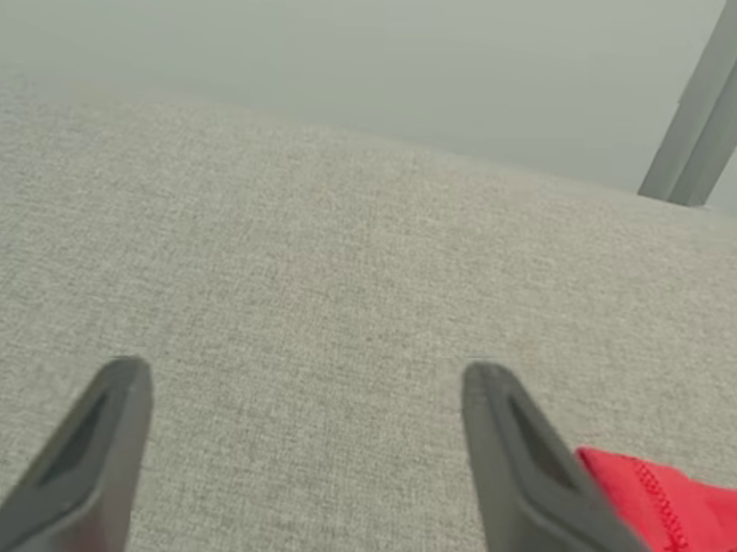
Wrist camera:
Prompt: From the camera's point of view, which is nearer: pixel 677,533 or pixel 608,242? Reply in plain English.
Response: It looks like pixel 677,533 is nearer.

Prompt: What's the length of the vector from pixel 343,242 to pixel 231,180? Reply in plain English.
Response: The distance is about 3 inches.

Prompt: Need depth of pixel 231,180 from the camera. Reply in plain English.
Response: I'd estimate 14 inches.

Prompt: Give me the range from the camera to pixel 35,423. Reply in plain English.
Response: Estimated at 8 inches.

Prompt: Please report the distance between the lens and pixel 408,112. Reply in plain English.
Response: 30 inches or so.

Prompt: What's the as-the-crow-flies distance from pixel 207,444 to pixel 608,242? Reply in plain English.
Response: About 9 inches.

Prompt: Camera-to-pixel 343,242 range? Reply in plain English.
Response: 13 inches or so.

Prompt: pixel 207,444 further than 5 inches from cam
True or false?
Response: True.

